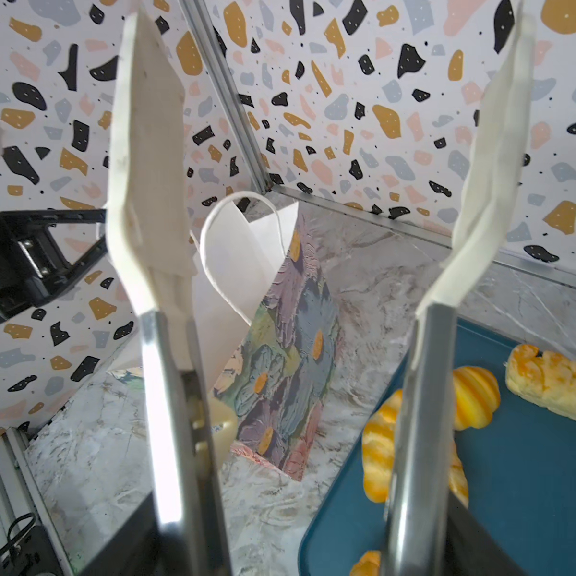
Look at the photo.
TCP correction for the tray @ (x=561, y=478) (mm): 287 to the right, 249 down
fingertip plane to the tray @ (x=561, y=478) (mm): 170
